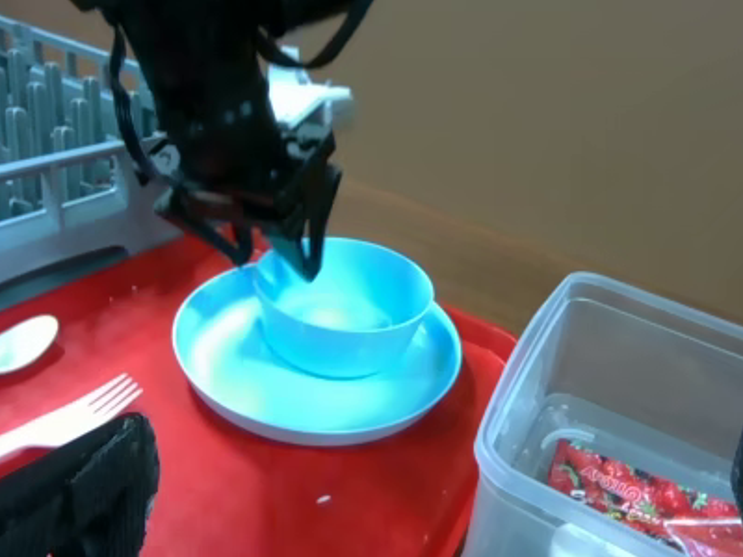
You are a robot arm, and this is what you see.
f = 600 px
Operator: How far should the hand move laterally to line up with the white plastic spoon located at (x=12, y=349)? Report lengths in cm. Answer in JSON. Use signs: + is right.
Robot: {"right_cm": -24.7}
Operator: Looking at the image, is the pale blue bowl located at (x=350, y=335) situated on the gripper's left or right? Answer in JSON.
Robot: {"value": "left"}
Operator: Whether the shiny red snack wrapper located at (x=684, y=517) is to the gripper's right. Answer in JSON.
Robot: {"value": true}
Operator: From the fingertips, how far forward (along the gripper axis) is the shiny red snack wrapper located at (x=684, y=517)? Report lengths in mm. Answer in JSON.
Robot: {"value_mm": 154}
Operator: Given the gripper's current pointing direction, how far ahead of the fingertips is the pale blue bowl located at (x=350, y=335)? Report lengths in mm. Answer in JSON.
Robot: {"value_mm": 218}
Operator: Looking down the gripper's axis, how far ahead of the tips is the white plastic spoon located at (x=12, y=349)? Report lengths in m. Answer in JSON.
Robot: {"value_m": 0.204}
